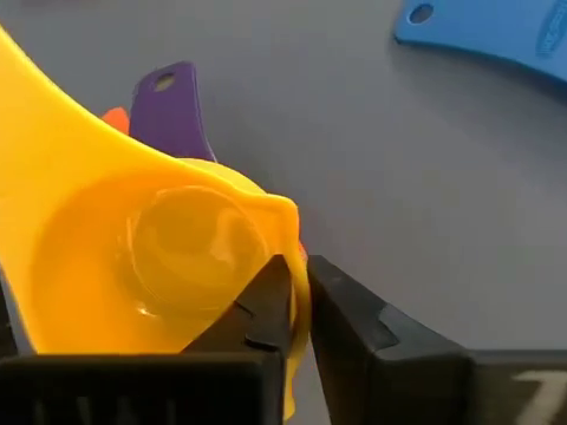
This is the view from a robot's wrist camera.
The depth of pixel (144, 23) is 22.7 centimeters.
The depth of pixel (497, 240) is 16.0 centimeters.
The depth of pixel (70, 46) is 23.9 centimeters.
The depth of pixel (78, 41) is 23.8 centimeters.
The depth of pixel (542, 346) is 14.9 centimeters.
